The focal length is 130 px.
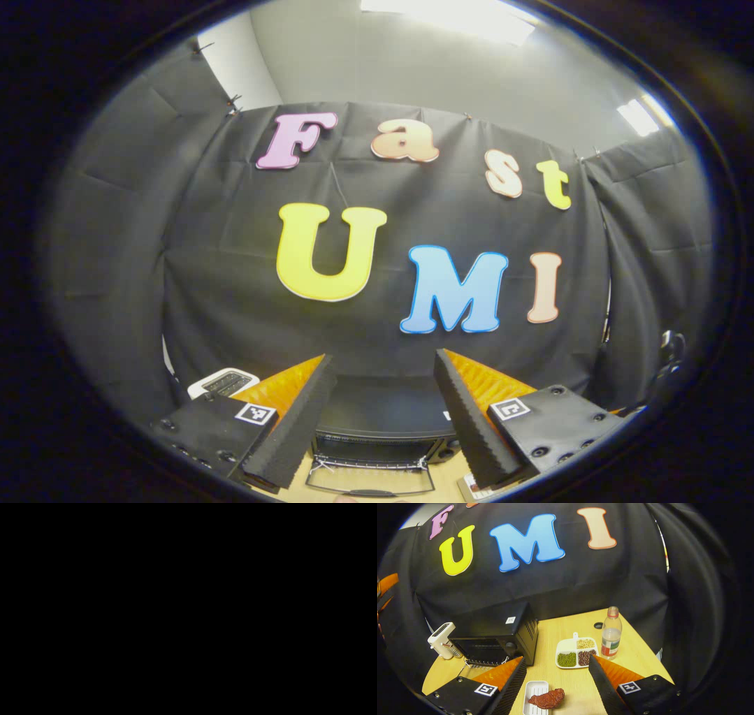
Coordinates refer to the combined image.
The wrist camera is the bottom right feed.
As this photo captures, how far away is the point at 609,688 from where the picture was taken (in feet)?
0.244

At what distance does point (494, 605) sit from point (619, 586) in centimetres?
71.2

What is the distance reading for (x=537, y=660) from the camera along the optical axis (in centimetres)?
44.1

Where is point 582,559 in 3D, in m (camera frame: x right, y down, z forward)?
(0.091, -0.275, 0.564)

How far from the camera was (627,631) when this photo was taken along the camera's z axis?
0.504 metres

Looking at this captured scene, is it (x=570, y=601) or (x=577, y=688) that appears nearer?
(x=577, y=688)

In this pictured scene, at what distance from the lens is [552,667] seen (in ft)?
1.310

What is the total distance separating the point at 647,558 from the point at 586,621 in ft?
1.841

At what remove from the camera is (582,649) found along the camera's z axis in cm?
44.1

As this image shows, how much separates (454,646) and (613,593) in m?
0.937

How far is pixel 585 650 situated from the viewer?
1.427 feet

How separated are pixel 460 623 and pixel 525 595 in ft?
1.232

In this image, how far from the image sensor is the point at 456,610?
1.861 feet

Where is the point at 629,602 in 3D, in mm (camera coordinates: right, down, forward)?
(389, -42, 670)

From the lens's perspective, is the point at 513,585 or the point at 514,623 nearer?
the point at 514,623

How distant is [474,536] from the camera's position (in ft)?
1.338

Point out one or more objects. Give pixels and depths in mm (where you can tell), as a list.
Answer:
- small white tray (535, 705)
- oven (497, 637): 323 mm
- table (577, 711)

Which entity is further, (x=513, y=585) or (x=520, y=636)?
(x=513, y=585)
